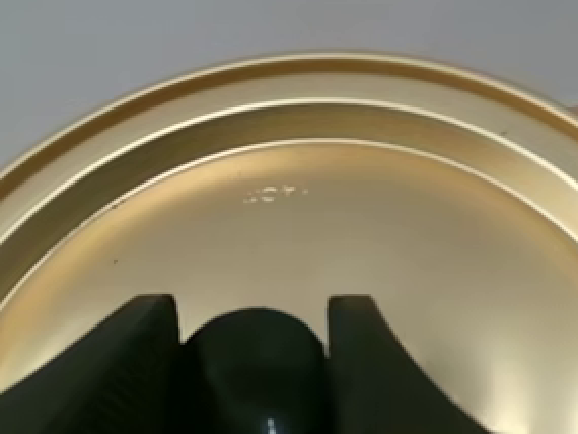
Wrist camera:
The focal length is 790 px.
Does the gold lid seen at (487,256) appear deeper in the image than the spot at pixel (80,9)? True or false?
False.

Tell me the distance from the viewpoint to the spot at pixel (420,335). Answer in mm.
158 mm.

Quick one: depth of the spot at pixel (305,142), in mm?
176 mm.

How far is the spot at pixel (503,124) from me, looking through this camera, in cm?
15.9 cm.

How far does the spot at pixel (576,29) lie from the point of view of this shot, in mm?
327 mm.

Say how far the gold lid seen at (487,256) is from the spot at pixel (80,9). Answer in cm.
23.1 cm.

